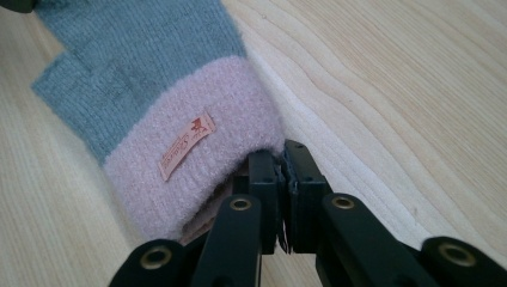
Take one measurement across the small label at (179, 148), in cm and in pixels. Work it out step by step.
True size: about 3.0 cm
Edges: (160, 170), (209, 117)
Size in pixels = sqrt((209 - 160)^2 + (170 - 117)^2) = 72 px
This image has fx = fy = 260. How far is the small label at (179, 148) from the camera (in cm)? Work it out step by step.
Distance = focal length * true size / size in pixels = 260 * 3.0 / 72 = 10.8 cm
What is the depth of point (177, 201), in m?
0.10
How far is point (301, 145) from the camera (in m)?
0.10
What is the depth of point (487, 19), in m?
0.20
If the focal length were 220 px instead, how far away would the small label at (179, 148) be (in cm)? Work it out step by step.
Distance = focal length * true size / size in pixels = 220 * 3.0 / 72 = 9.2 cm
